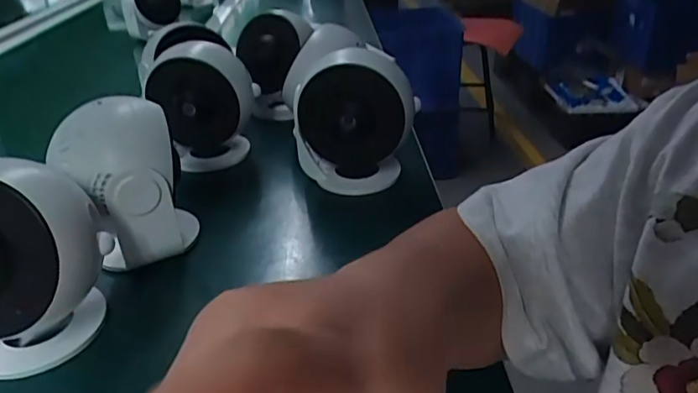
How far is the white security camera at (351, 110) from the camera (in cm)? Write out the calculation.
Opposite edges: (342, 26), (342, 195)
Physical size: about 17.8 cm
Apparent size = 195 - 26 = 169 px
Focal length: about 540 px
Depth = focal length * physical size / apparent size = 540 * 17.8 / 169 = 56.9 cm
